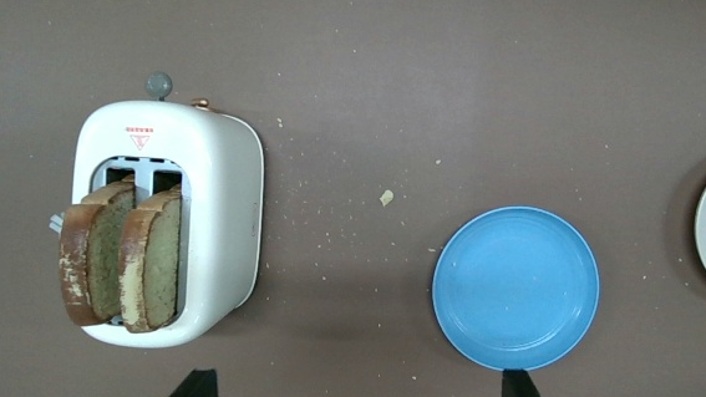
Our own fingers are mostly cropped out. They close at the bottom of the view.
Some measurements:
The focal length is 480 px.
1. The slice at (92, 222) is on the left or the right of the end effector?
left
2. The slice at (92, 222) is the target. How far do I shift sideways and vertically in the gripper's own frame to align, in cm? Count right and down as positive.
[-21.4, -2.6]
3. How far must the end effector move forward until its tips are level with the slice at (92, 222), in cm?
19.7
